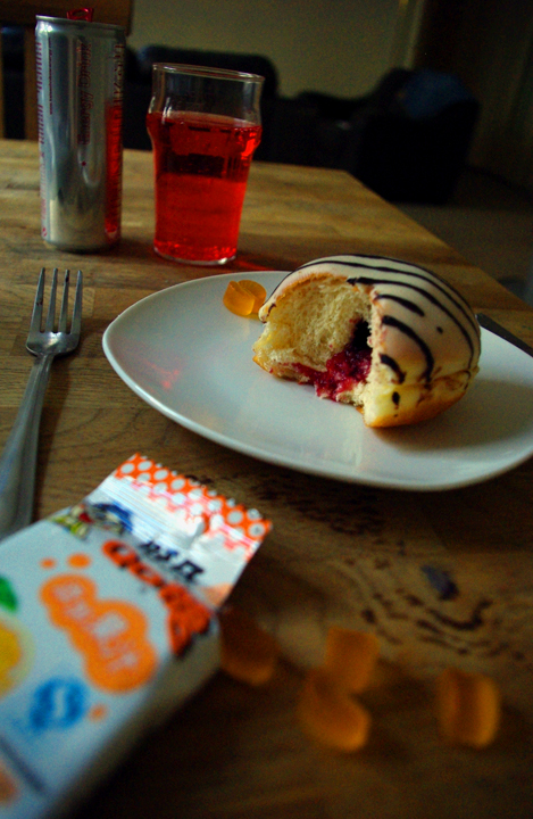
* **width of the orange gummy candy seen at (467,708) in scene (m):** 0.018
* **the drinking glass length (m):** 0.107
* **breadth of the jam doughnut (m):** 0.092
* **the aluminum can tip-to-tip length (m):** 0.122
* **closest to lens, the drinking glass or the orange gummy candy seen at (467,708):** orange gummy candy
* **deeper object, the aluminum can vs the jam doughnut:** aluminum can
